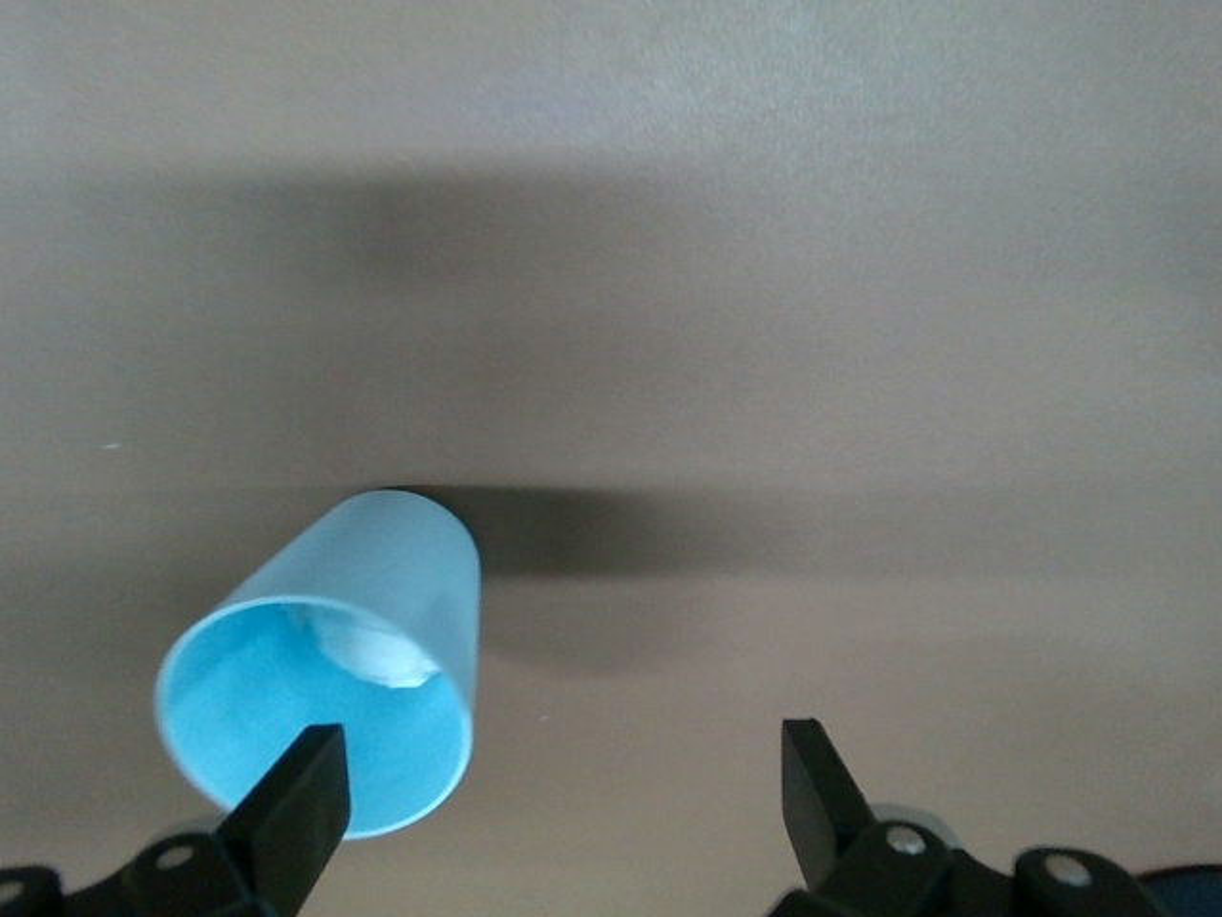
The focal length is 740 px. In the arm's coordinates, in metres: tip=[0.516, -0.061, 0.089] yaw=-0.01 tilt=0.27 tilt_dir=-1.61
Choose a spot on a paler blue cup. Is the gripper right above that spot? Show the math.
Paler blue cup: pixel (340, 663)
Spot straight below the gripper: (582, 534)
Gap right in the image ≈ -0.080 m
Gap up in the image ≈ -0.035 m
Image right, in the arm's axes = (cos(yaw), sin(yaw)) = (cos(-0.01), sin(-0.01)) = (1.000, -0.010)
Image up, in the arm's axes = (-sin(yaw), cos(yaw)) = (0.010, 1.000)
Move = gap right · image right + gap up · image up = -0.080 · (1.000, -0.010) + (-0.035) · (0.010, 1.000) = (-0.080, -0.034) m
Target = tip + move = (0.516, -0.061) + (-0.080, -0.034) = (0.436, -0.095) m
Distance to move = √((-0.080)² + (-0.034)²) = 0.087 m
Lined up (within 0.02 m)? 0.087 ≥ 0.02, so no
